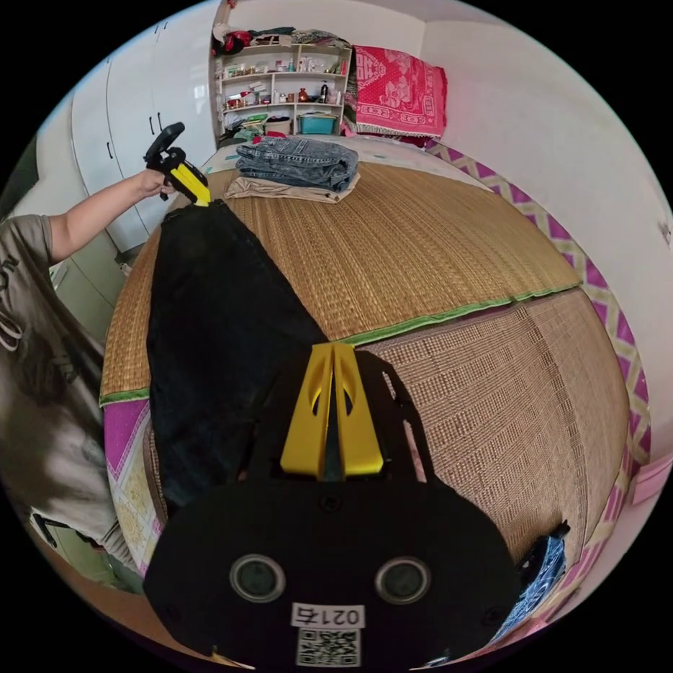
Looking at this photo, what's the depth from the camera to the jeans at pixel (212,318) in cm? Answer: 37.5 cm
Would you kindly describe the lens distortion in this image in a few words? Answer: Strong, circular fisheye distortion
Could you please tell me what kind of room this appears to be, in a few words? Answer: A bedroom
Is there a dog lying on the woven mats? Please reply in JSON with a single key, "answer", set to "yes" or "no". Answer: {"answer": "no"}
